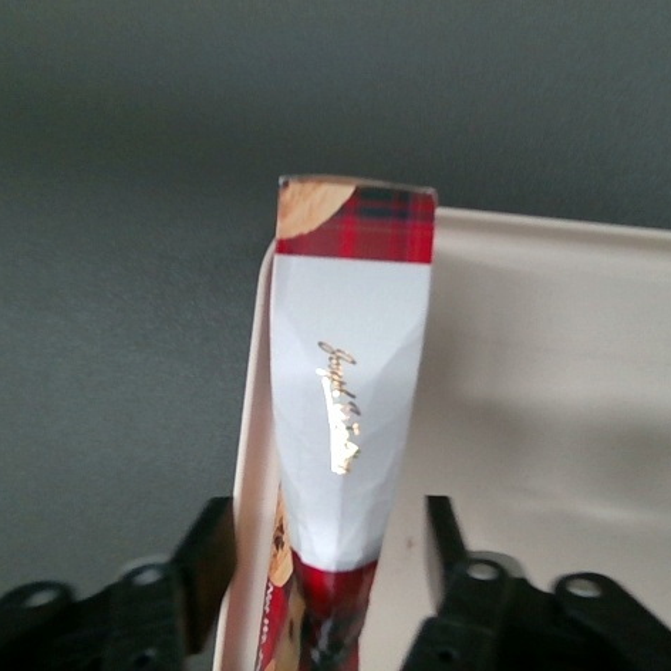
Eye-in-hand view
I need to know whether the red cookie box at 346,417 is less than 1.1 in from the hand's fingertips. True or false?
false
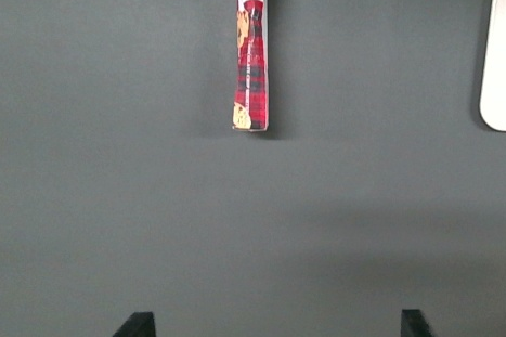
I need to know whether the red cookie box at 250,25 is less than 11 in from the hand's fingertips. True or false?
false
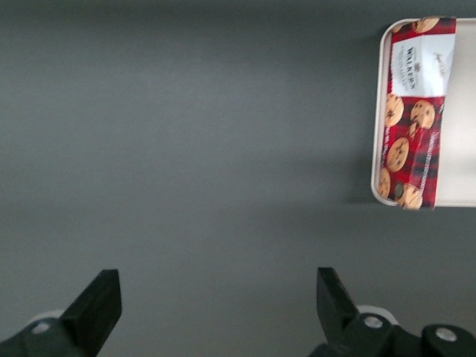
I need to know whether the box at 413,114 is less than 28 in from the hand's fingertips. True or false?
true
